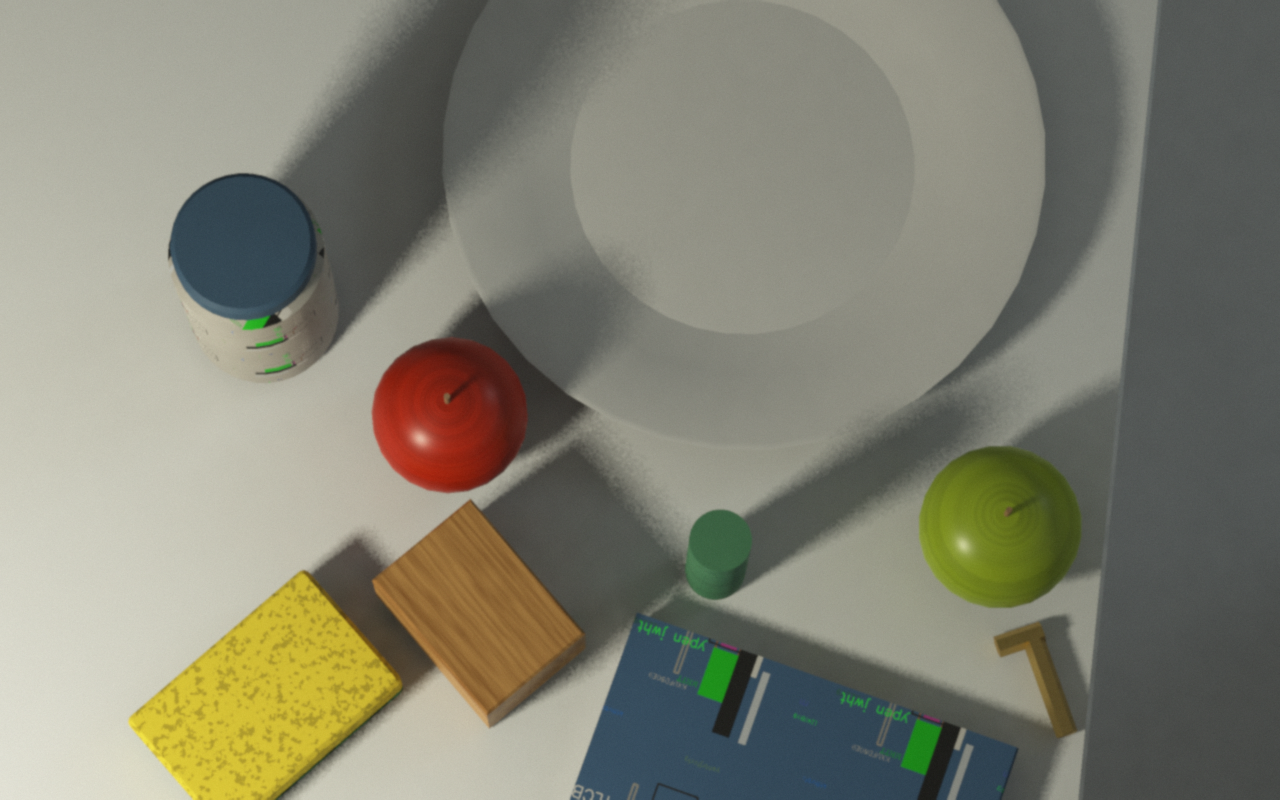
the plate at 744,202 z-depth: 6 feet
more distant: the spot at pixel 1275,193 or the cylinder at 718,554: The spot at pixel 1275,193
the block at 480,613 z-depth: 6 feet
